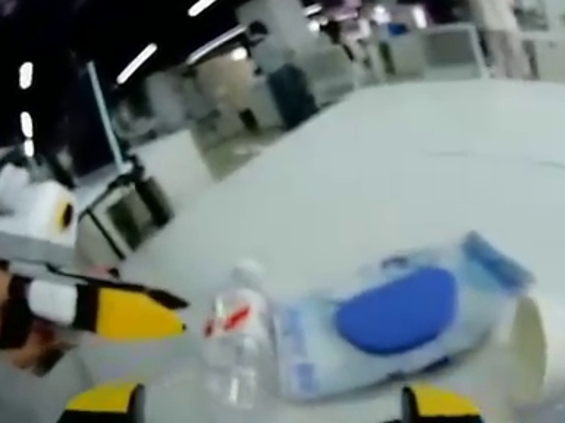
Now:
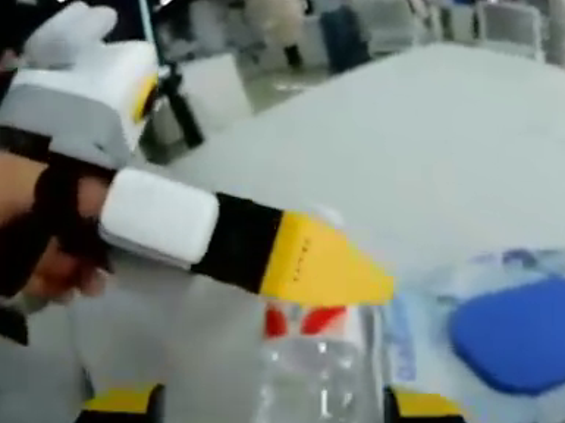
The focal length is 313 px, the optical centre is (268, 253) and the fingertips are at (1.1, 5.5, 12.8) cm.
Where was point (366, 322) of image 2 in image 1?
[268, 323]
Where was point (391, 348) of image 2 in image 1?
[287, 339]
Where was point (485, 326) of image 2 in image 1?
[361, 314]
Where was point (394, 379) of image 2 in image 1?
[291, 360]
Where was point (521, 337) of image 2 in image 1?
[390, 315]
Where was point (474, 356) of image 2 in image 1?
[353, 335]
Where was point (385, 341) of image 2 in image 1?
[284, 334]
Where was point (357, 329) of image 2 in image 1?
[261, 328]
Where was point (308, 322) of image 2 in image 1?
[227, 325]
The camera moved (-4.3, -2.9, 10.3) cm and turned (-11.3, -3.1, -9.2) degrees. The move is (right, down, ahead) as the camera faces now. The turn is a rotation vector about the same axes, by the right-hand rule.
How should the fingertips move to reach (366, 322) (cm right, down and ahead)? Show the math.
Same point in image 1: (268, 323)
Lens distortion: small
With the camera's turn undone = (268, 323) rotated by (11.3, 3.1, 9.2) degrees = (279, 261)
Parallax in x = 279 - 366 = -87 px
Pixels from centre = 279 - 268 = 11 px
Depth = (focal length * move right - pixels from centre * move ahead) / parallax = (313 * (-4.3) - 11 * 10.3) / (-87) = (-1345.9 - 113.3) / (-87) = -1459.2 / (-87) = 16.8 cm
Right of the camera ≈ 5.5 cm
Down from the camera ≈ 3.9 cm
Offset = (right, down, depth) - fingertips = (5.5, 3.9, 16.8) - (1.1, 5.5, 12.8) = (4.4, -1.6, 4.0) cm
Between the fingers? no
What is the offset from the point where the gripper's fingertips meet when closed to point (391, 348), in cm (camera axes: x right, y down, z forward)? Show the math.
Same point in image 1: (287, 339)
Lens distortion: too large to triangulate
Estimated depth ≈ 15.4 cm
Right of the camera ≈ 6.6 cm
Down from the camera ≈ 5.2 cm
Offset = (right, down, depth) - fingertips = (6.6, 5.2, 15.4) - (1.1, 5.5, 12.8) = (5.5, -0.3, 2.6) cm
Between the fingers? no
